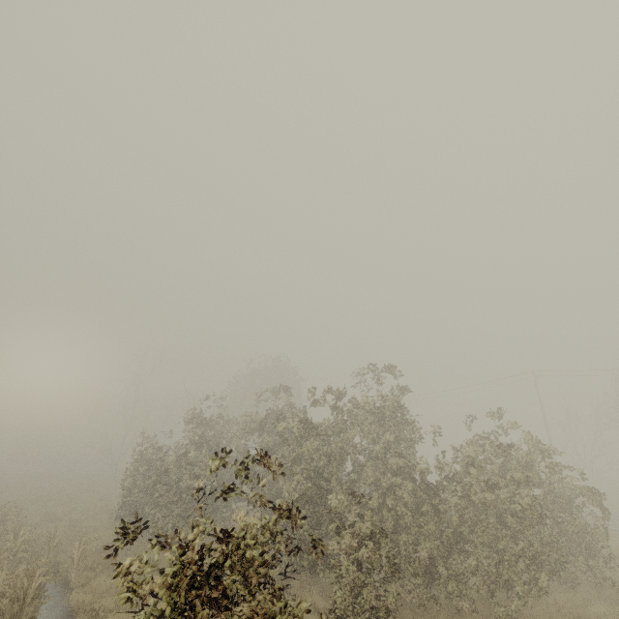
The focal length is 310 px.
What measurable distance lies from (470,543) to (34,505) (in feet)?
90.6

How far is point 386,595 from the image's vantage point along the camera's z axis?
704cm

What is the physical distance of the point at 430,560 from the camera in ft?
30.9

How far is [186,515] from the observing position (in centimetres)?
1311

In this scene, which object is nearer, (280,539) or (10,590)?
(280,539)

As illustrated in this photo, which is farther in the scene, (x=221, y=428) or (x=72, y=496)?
(x=72, y=496)

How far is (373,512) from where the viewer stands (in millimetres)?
10891

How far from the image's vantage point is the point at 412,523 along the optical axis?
9562 mm

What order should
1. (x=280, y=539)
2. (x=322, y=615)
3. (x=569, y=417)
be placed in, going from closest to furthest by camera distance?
(x=322, y=615) → (x=280, y=539) → (x=569, y=417)

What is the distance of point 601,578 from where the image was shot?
32.1 ft

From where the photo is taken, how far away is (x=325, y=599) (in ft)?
31.5

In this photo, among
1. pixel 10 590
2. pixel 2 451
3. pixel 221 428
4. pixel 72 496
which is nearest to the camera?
pixel 10 590

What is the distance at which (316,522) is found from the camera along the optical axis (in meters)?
10.5

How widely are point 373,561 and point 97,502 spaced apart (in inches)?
980

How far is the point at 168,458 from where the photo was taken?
48.3 feet

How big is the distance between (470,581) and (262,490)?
28.2ft

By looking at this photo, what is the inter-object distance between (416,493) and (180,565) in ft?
29.9

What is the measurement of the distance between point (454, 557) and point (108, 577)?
11159 millimetres

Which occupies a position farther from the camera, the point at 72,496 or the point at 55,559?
the point at 72,496

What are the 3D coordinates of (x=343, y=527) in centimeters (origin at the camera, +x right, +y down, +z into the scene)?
(82, 521, 740)

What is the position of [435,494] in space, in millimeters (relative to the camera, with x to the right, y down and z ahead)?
(3887, 5704, 9531)

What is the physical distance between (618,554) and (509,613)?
10174 mm
